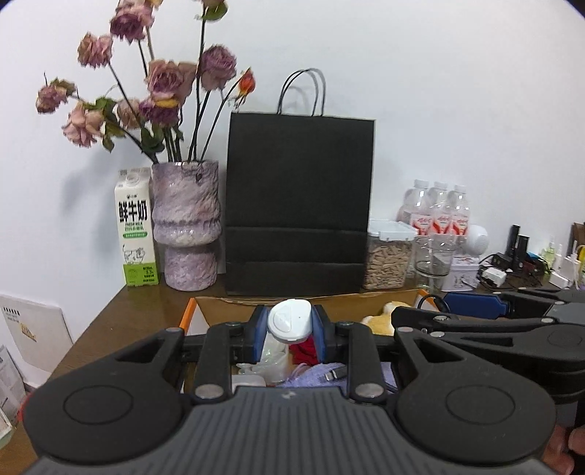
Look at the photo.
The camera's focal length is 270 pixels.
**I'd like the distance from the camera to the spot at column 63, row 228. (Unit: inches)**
The spot at column 63, row 228 sits about 21.4 in away.

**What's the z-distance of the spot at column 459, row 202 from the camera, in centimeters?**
It's about 57.6 cm away.

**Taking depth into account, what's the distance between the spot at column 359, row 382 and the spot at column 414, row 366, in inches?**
Roughly 0.7 in in a straight line.

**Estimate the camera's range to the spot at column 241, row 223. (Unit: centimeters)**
Looks like 47.0 cm.

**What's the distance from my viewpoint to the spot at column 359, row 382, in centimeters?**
About 6.4 cm.

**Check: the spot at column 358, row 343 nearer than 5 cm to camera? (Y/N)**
N

